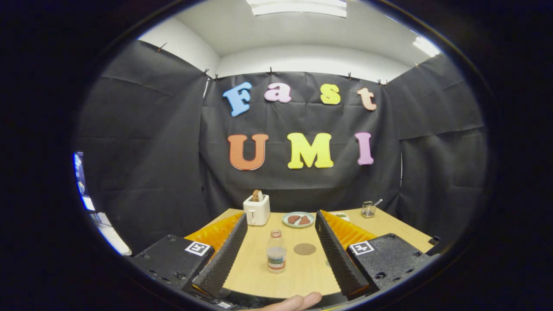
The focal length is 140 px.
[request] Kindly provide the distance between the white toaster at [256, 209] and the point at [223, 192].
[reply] approx. 47.0 cm
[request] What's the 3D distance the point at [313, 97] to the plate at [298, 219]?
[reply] approx. 108.6 cm
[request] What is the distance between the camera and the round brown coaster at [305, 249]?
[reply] approx. 46.4 cm
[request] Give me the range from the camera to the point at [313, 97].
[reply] approx. 106.4 cm
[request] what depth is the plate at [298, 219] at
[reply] approx. 79.0 cm
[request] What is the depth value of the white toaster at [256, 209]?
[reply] approx. 71.0 cm
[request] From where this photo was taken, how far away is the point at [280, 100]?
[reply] approx. 107.7 cm
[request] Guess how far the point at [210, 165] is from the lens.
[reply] approx. 102.0 cm
